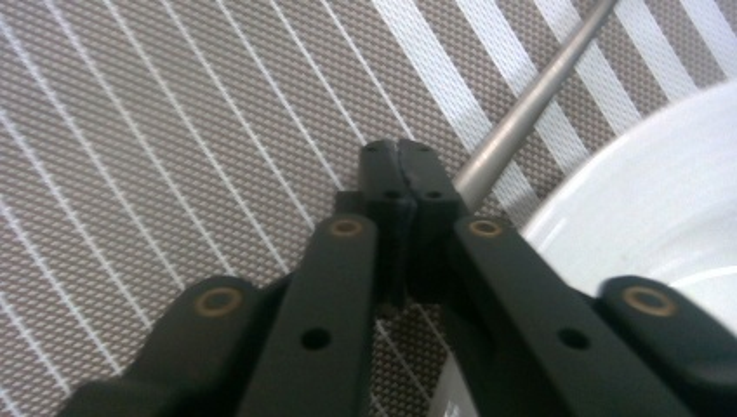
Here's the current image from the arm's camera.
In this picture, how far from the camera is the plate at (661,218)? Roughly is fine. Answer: The range from the camera to the plate at (661,218) is 9 centimetres.
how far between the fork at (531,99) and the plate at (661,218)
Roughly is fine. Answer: The fork at (531,99) and the plate at (661,218) sit about 5 centimetres from each other.
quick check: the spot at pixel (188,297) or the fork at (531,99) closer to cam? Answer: Comparing the spot at pixel (188,297) with the fork at (531,99), the nearer to the camera is the spot at pixel (188,297).
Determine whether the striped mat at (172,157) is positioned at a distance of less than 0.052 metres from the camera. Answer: No.
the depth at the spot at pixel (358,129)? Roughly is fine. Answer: The camera is separated from the spot at pixel (358,129) by 11 centimetres.
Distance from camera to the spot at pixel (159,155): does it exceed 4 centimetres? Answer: Yes.
